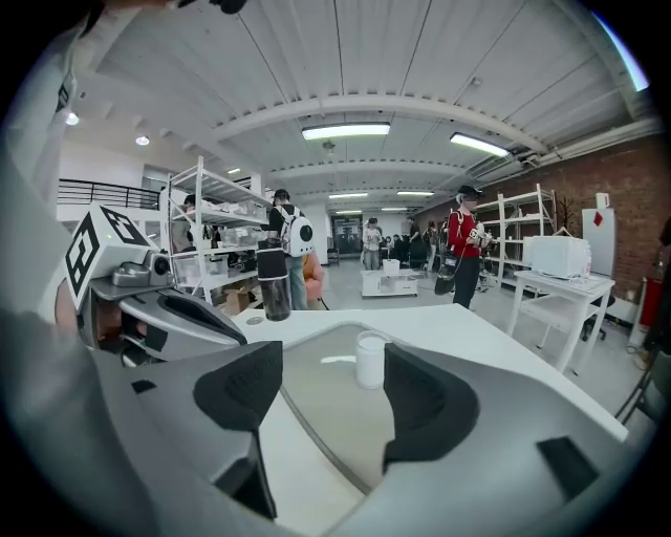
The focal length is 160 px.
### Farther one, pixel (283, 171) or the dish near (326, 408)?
pixel (283, 171)

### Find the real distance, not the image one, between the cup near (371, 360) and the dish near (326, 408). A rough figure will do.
0.1 meters

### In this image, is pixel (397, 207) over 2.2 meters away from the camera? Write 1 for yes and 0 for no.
1

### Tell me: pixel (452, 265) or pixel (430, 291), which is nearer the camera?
pixel (452, 265)

